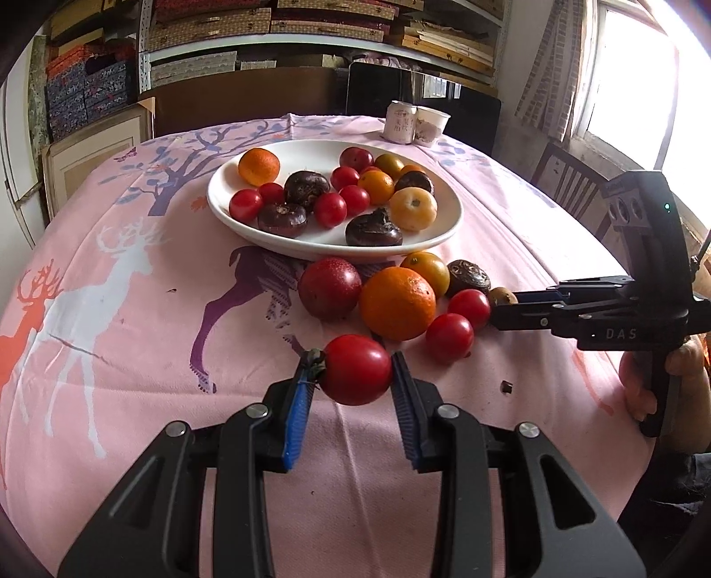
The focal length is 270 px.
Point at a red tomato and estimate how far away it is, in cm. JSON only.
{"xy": [356, 369], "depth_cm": 10.1}
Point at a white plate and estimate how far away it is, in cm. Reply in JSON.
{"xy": [249, 238], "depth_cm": 18.4}
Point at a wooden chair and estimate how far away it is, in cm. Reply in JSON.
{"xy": [573, 187], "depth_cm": 67.4}
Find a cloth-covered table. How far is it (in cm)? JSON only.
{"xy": [133, 311], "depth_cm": 15.3}
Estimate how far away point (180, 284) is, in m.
0.179
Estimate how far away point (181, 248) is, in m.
0.206
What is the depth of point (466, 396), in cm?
14.6
